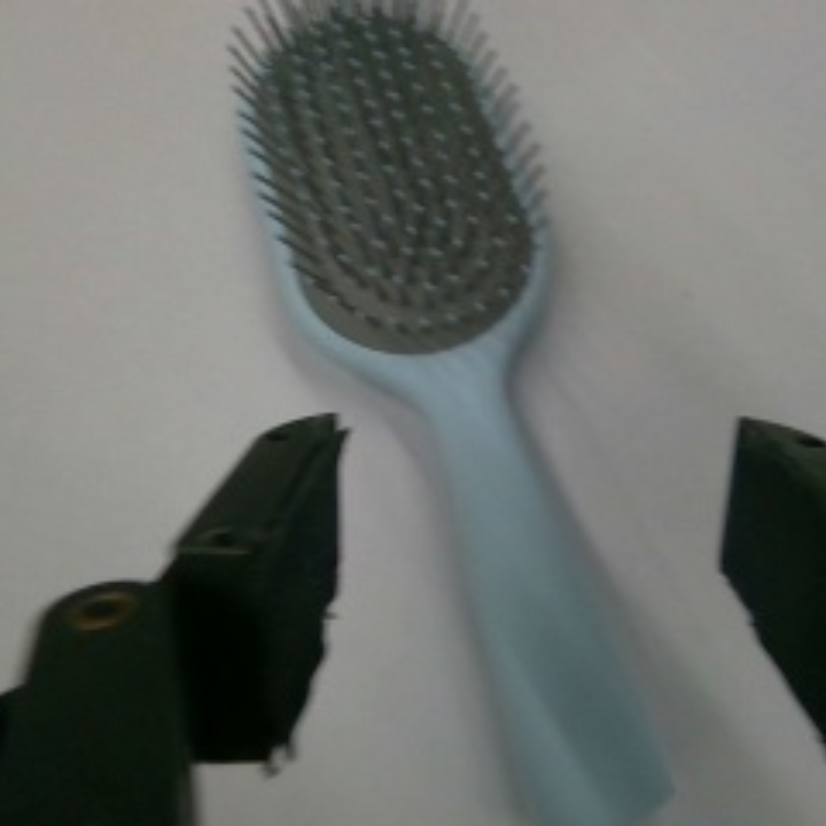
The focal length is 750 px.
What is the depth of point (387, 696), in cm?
17.9
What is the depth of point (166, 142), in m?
0.23
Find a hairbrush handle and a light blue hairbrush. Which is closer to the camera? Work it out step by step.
Hairbrush handle: pixel (579, 738), depth: about 16.7 cm
Light blue hairbrush: pixel (394, 153), depth: about 19.7 cm
Compare the depths: 16.7 < 19.7
Answer: hairbrush handle
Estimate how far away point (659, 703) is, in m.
0.18
